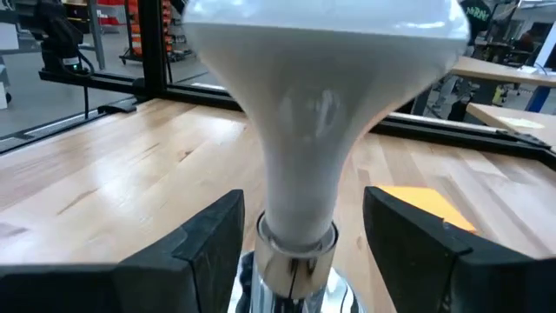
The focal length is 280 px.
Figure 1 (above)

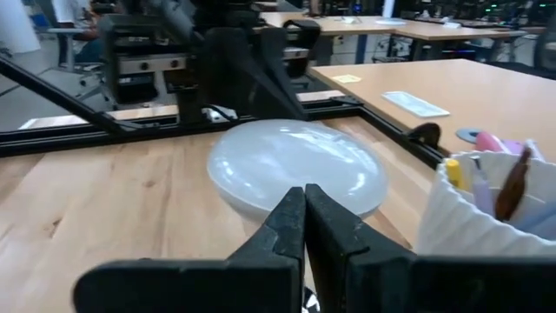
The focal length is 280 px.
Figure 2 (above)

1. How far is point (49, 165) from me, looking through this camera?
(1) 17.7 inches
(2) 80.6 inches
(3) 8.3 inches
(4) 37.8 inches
1
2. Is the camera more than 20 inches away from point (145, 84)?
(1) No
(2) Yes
1
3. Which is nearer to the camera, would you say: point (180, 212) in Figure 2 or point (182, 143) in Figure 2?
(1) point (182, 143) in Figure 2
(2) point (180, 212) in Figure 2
2
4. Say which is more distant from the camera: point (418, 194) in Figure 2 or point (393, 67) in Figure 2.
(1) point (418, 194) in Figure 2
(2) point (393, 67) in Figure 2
2
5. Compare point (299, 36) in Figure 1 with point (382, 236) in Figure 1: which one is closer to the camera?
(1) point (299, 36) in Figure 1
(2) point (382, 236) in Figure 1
1
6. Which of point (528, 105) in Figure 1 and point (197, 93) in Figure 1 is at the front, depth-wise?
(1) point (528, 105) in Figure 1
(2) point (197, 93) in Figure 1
2
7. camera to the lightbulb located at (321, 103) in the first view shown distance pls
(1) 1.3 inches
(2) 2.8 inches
2
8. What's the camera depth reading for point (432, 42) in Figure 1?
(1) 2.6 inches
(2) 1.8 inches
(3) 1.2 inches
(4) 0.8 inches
1
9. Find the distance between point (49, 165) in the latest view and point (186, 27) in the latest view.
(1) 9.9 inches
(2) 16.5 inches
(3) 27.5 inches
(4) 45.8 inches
2
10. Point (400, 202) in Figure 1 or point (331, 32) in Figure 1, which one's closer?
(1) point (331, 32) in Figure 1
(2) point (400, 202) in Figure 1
1
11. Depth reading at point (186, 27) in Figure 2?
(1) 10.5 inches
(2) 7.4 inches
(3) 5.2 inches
2
